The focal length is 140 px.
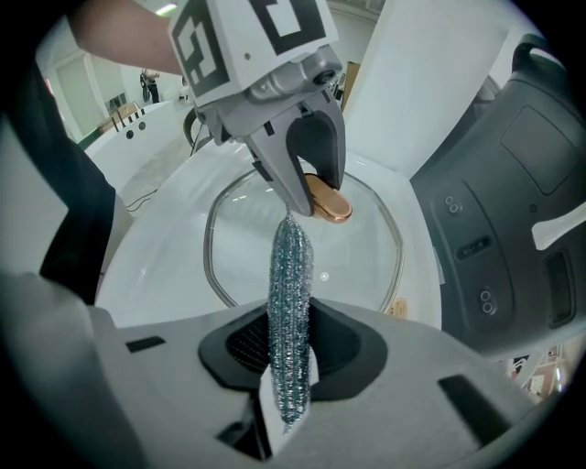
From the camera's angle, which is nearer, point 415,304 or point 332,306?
point 332,306

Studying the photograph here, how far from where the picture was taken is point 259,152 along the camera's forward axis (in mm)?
89

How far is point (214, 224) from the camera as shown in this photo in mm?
189

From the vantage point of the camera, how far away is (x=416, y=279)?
0.566 ft

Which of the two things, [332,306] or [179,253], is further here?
[179,253]

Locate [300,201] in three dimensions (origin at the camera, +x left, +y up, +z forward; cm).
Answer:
(-0.5, 2.7, 12.8)

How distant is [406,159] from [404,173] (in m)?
0.045

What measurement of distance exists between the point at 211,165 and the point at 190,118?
2.959ft

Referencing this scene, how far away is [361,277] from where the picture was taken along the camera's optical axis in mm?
177

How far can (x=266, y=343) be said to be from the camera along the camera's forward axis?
2.89 inches

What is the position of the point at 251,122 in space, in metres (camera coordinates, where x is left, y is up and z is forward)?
(0.028, 0.069, 0.073)

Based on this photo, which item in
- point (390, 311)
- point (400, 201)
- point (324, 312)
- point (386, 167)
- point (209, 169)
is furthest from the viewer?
point (386, 167)

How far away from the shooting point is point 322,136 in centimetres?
12.7

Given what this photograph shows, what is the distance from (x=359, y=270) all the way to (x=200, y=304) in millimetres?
211

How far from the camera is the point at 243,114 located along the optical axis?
68 mm

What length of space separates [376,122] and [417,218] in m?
0.234

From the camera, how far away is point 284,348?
67 mm
